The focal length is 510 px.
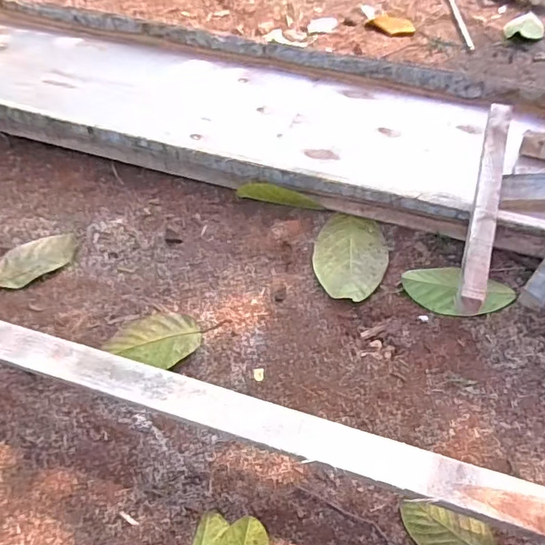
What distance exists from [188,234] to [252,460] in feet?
1.598

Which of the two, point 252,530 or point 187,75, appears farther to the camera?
point 187,75

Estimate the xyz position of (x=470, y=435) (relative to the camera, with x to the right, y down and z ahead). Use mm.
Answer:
(296, 244, 715)

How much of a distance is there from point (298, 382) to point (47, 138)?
833mm

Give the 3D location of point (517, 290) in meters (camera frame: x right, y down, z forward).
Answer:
(0.441, 0.034, 0.884)

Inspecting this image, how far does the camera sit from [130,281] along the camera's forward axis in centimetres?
98.9

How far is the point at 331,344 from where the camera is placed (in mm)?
852

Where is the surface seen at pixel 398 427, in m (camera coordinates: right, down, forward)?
(0.190, 0.235, 0.736)

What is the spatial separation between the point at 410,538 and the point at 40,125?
1135mm

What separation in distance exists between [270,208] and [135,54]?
65.9 centimetres

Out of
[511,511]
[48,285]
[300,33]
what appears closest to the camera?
[511,511]

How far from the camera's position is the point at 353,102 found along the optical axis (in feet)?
4.215

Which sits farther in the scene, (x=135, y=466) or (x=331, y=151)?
(x=331, y=151)

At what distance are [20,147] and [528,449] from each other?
3.983 ft

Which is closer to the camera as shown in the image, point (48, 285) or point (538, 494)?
point (538, 494)

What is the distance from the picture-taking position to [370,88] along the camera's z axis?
4.295 ft

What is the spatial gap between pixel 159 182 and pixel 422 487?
2.729ft

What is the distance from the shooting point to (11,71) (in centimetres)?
146.5

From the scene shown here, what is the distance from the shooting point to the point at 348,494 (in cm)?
67.5

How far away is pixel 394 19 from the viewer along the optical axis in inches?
61.49

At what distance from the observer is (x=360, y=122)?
4.003 ft

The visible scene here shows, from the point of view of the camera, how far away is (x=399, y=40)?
1.517 metres

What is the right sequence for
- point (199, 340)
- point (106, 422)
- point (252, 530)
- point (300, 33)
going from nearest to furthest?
1. point (252, 530)
2. point (106, 422)
3. point (199, 340)
4. point (300, 33)
